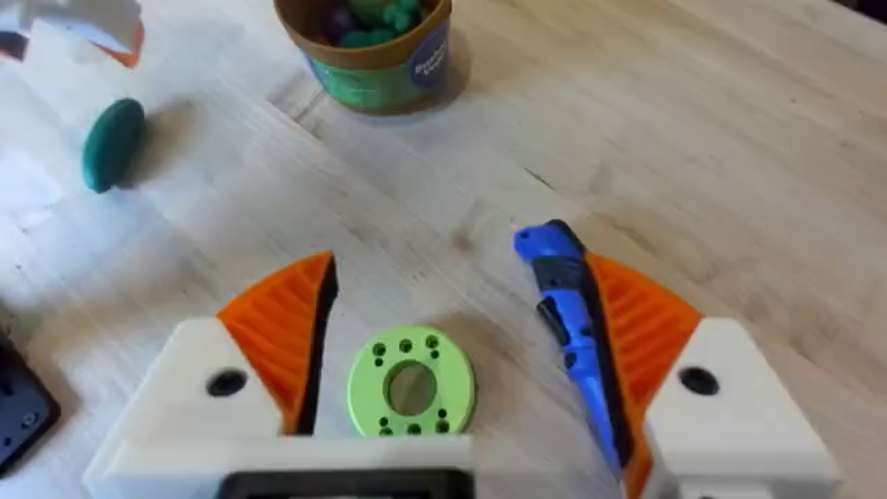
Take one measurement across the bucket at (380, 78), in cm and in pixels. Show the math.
True span ≈ 11.5 cm
Edges: (306, 56), (446, 56)
Span in pixels = 446 - 306 = 140 px
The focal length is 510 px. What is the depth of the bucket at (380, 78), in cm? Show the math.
Depth = focal length * true span / span in pixels = 510 * 11.5 / 140 = 41.9 cm
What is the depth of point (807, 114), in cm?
43.1
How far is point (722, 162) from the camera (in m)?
0.42
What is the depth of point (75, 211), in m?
0.45
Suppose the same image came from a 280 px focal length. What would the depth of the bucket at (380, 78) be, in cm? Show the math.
Depth = focal length * true span / span in pixels = 280 * 11.5 / 140 = 23.0 cm
